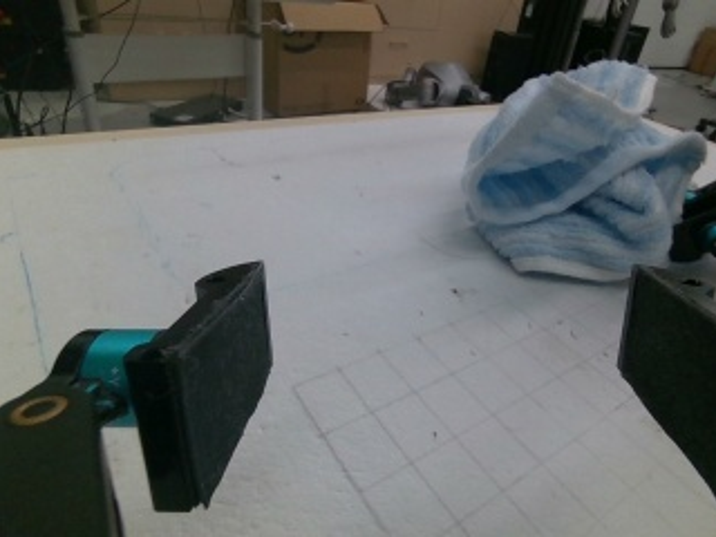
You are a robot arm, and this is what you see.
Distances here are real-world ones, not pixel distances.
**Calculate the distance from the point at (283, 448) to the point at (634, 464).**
About 12.3 centimetres apart.

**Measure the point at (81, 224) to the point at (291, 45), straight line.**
About 224.2 centimetres apart.

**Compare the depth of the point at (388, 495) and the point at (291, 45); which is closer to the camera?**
The point at (388, 495) is nearer.

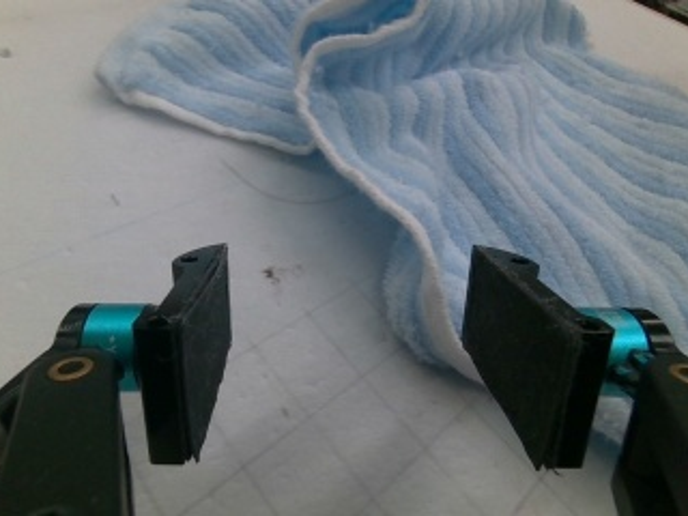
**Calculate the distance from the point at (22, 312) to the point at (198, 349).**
About 7.1 centimetres apart.

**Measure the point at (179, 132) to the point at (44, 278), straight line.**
About 8.1 centimetres apart.

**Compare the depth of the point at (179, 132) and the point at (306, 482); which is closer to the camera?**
The point at (306, 482) is nearer.

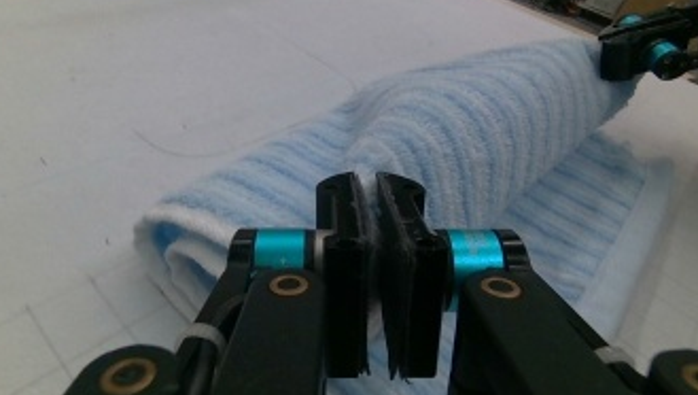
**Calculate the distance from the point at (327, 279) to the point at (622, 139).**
About 32.2 centimetres apart.

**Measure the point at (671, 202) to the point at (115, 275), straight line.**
About 29.5 centimetres apart.

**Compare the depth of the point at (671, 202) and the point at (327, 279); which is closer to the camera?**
The point at (327, 279) is nearer.

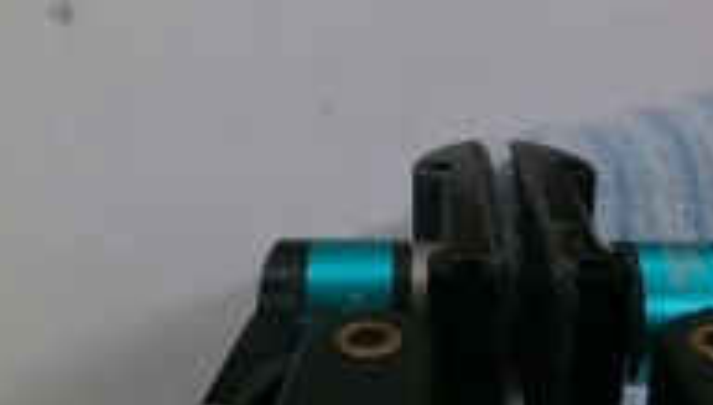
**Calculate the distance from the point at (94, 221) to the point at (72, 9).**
About 5.4 centimetres apart.

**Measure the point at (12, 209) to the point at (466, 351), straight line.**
About 9.4 centimetres apart.

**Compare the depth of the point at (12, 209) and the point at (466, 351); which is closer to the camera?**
The point at (466, 351) is nearer.

